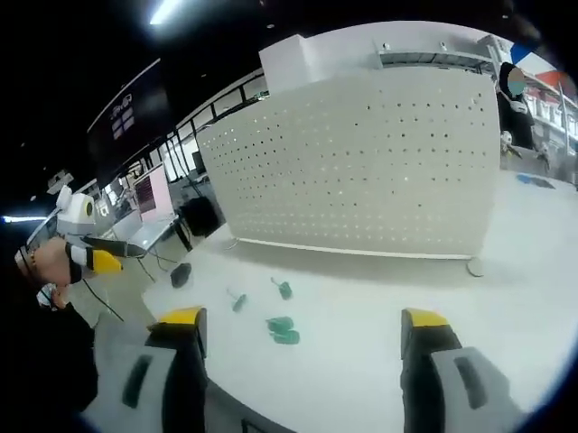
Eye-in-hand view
Depth reading at the surface at <255, 333> (millimetres)? Reply in plain English.
The surface at <255, 333> appears at a camera distance of 298 mm.

Say whether the surface at <394, 358> sits closer to the lens than the surface at <219, 327> does. Answer yes or no.
Yes.

How far are the surface at <310, 116> and the surface at <394, 358> from each other (millimetres)? Reply in plain English.
A straight line from the surface at <310, 116> to the surface at <394, 358> would be 422 mm long.

